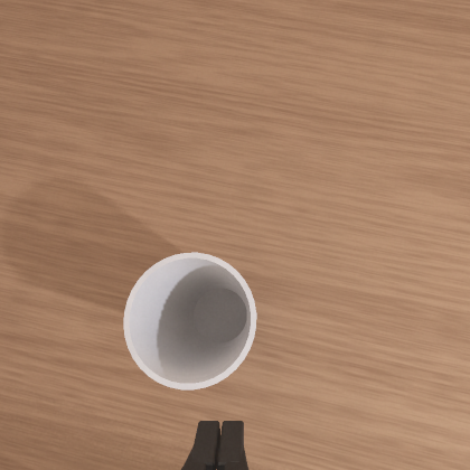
[request] What's the along-axis gap between the gripper tips and point (336, 373) in cm?
[reply] Approx. 15.1 centimeters.
[request] how much left or right till im lined up with the cup seen at (189, 321)
In cm, please.
[reply] 3.8 centimeters to the left.
[request] how far is the cup seen at (189, 321) in front of gripper along the direction its pointing
In cm, please.
[reply] Approx. 15.9 centimeters.
[request] How far sideways must you move the gripper to be aligned with point (336, 373) in cm?
[reply] 7.4 centimeters to the right.
